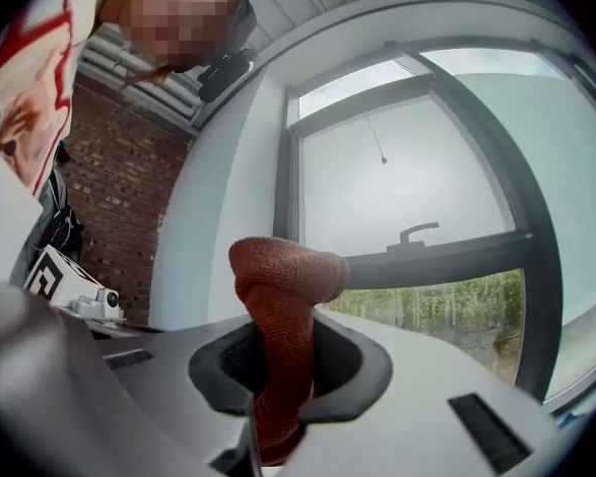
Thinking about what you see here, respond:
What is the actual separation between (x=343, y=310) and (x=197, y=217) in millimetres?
649

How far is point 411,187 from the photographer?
1.521ft

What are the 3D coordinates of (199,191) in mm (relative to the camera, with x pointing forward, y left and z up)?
(579, 427, 202)

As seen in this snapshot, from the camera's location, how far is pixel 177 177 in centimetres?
101.2

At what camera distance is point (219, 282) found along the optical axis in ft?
1.234

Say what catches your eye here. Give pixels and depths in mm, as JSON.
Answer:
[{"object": "cloth", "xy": [283, 321], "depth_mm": 77}]

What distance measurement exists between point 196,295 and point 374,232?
1.991ft

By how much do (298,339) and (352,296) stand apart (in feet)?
1.713

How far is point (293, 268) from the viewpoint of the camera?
80 millimetres

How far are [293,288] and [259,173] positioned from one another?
0.599 meters

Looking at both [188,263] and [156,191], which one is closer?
[188,263]

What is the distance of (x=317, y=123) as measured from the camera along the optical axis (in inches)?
27.79

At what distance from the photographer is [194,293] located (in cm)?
39.2

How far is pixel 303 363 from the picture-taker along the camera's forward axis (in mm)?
77

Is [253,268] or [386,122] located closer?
[253,268]

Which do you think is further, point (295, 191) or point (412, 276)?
point (295, 191)

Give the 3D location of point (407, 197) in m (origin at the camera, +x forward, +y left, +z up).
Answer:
(0.468, -0.389, 0.142)

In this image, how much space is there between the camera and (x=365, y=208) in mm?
555
